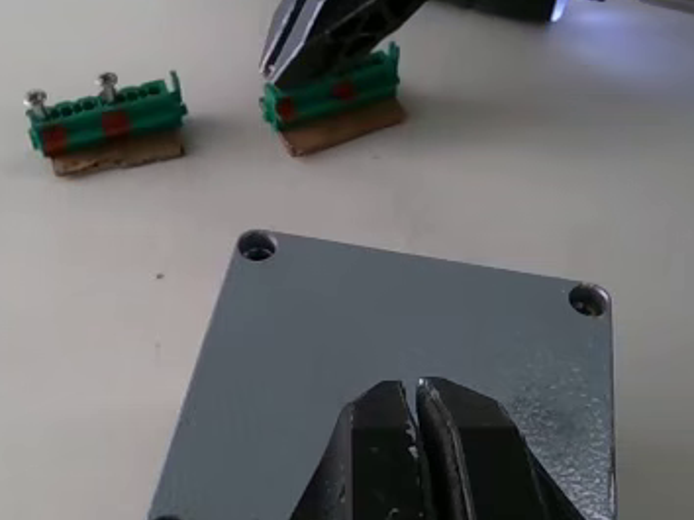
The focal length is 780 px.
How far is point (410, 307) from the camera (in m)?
0.146
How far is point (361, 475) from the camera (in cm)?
7.1
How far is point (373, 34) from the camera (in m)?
0.240
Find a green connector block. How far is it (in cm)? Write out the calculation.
Location: (369, 81)
Endpoints: (264, 112), (396, 69)
Span in pixels = sqrt((396 - 264)^2 + (112 - 69)^2) = 139 px
True span ≈ 4.6 cm
Depth = focal length * true span / span in pixels = 780 * 4.6 / 139 = 25.8 cm
